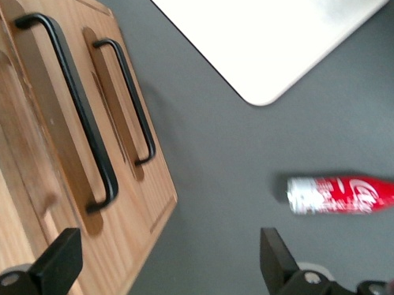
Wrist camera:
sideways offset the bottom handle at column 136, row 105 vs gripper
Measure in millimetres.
Roughly 58 millimetres to the left.
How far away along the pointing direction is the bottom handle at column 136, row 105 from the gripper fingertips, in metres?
The bottom handle at column 136, row 105 is 0.260 metres ahead.
